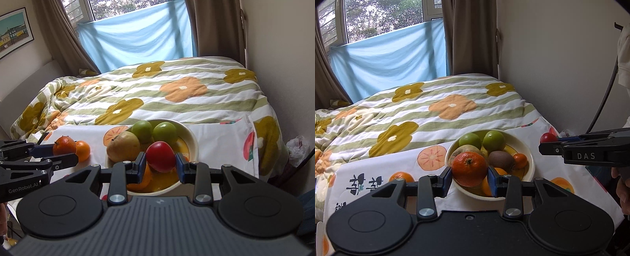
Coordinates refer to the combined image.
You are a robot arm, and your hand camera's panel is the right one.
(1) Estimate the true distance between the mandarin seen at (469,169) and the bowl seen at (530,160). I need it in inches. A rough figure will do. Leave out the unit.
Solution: 9
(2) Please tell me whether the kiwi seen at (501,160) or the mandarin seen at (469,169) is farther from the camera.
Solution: kiwi
